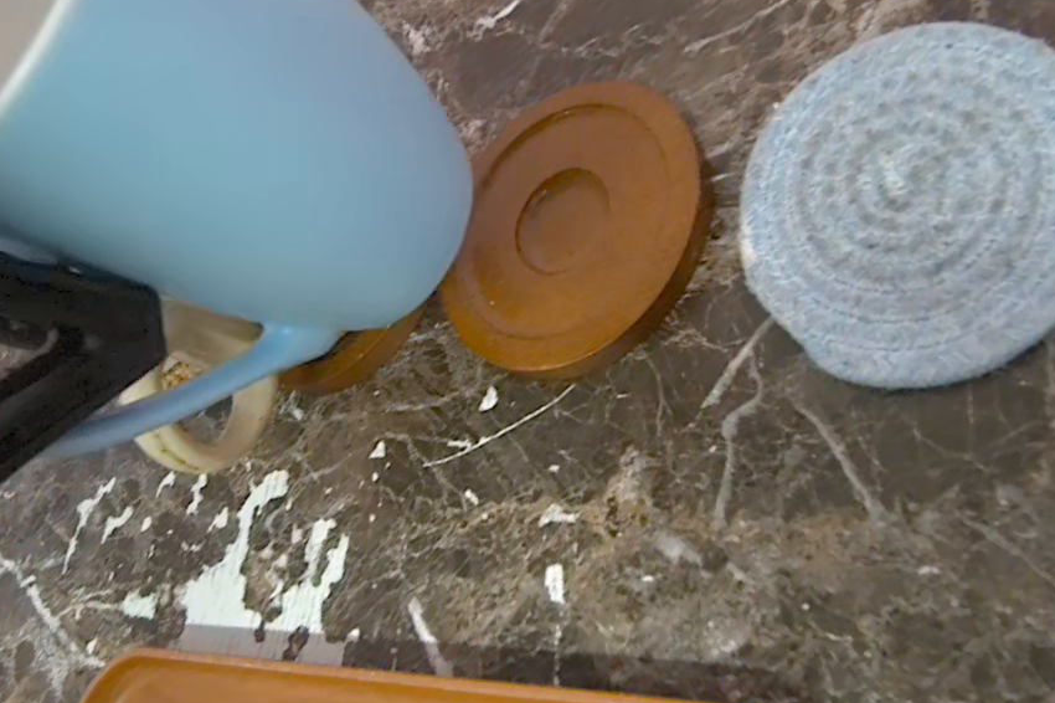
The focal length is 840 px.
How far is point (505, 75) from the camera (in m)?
0.366
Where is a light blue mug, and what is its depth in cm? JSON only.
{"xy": [168, 117], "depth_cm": 14.7}
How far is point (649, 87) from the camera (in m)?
0.319
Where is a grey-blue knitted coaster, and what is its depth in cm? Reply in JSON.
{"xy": [937, 163], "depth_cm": 24.1}
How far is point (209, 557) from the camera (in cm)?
34.9
